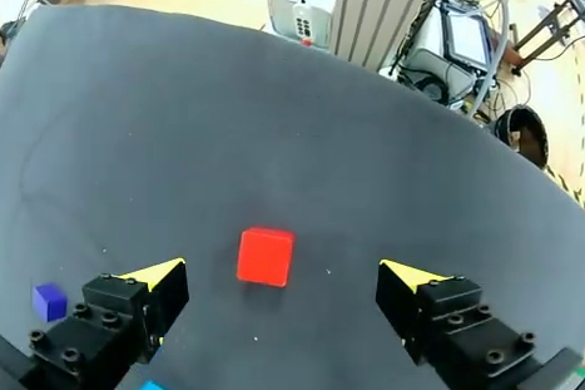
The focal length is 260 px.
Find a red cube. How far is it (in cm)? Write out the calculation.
Position in the image: (264, 256)
Endpoints: (238, 252), (290, 260)
Span in the image = √((290 − 238)² + (260 − 252)²) = 53 px
Actual span ≈ 3.1 cm
Distance from the camera = focal length × actual span ÷ span in the image = 260 × 3.1 ÷ 53 = 15.2 cm
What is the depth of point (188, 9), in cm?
112.6
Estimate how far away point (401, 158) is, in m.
0.178
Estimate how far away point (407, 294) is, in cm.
7.9
